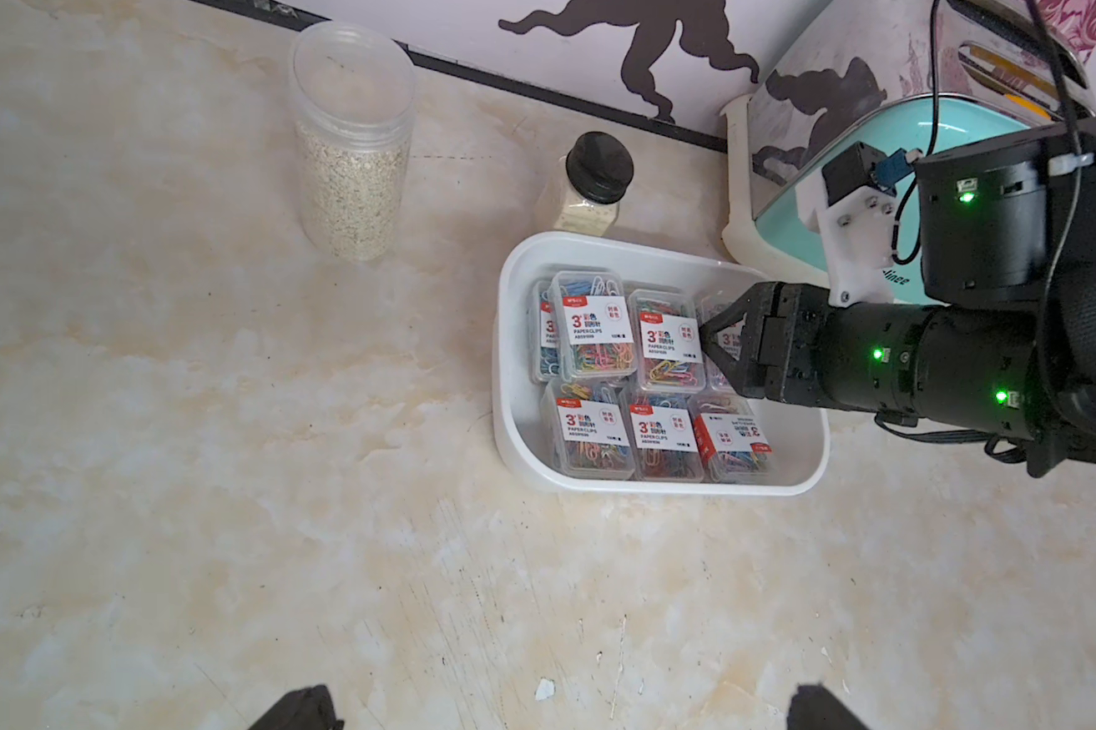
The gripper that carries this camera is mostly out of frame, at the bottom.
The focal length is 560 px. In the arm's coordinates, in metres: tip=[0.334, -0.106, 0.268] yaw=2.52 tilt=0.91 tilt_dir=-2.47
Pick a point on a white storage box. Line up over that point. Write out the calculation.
White storage box: pixel (646, 267)
Going straight down, the gripper lands at: (397, 680)
Gap right in the image ≈ 0.145 m
Gap up in the image ≈ 0.254 m
Image right, in the arm's axes = (cos(yaw), sin(yaw)) = (cos(2.52), sin(2.52)) = (-0.813, 0.582)
Image up, in the arm's axes = (-sin(yaw), cos(yaw)) = (-0.582, -0.813)
Move = gap right × image right + gap up × image up = 0.145 × (-0.813, 0.582) + 0.254 × (-0.582, -0.813) = (-0.266, -0.122) m
Target = tip + move = (0.334, -0.106) + (-0.266, -0.122) = (0.068, -0.228) m
Length of the move = √((-0.266)² + (-0.122)²) = 0.293 m
Lined up before moving (within 0.02 m)? 0.293 ≥ 0.02, so no
